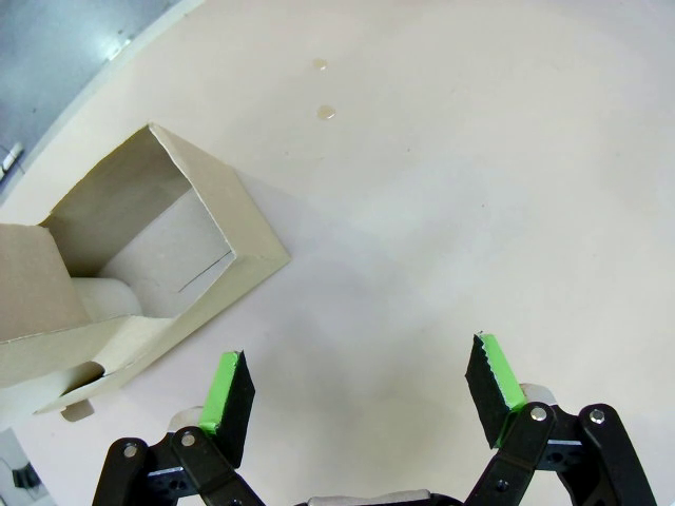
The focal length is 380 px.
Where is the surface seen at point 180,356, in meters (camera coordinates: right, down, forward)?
(-0.114, 0.072, 0.258)

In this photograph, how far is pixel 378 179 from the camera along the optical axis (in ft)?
0.801

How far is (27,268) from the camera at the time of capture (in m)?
0.140

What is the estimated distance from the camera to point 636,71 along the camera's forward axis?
217 mm

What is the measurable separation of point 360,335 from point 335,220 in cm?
7.6

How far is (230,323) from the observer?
25.4cm

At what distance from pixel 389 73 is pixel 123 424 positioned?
1.130 feet

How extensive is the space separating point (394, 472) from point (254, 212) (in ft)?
0.653

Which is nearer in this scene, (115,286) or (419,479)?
(419,479)

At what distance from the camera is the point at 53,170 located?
0.288 meters

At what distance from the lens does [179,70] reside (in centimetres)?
27.2

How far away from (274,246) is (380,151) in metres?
0.093

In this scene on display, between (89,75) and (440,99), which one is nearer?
(440,99)

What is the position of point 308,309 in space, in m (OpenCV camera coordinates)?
(-0.019, 0.033, 0.246)

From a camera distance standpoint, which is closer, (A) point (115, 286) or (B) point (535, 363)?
(B) point (535, 363)

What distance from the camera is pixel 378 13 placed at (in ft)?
0.821

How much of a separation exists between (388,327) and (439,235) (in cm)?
6.6

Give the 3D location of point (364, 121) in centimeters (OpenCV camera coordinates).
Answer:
(1.8, -9.3, 24.8)

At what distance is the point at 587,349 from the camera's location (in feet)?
0.711

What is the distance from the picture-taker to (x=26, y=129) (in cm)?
132.1
